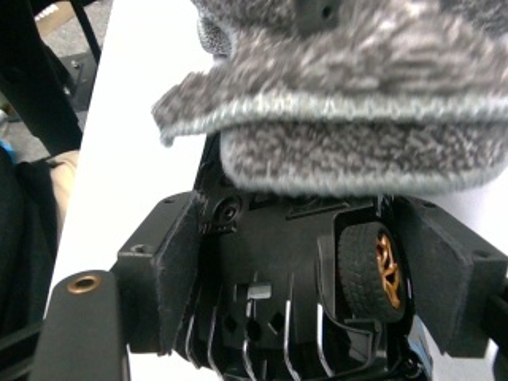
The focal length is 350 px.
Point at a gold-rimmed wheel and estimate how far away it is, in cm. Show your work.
Location: (370, 269)
Opposite edges: (363, 224), (376, 318)
Size in pixels = sqrt((376 - 363)^2 + (318 - 224)^2) = 95 px
Actual size: about 1.9 cm
Distance from the camera = focal length * actual size / size in pixels = 350 * 1.9 / 95 = 7.0 cm
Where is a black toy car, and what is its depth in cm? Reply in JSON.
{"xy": [273, 262], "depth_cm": 8.0}
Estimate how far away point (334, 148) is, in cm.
7.9
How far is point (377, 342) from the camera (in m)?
0.068
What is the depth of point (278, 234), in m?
0.082
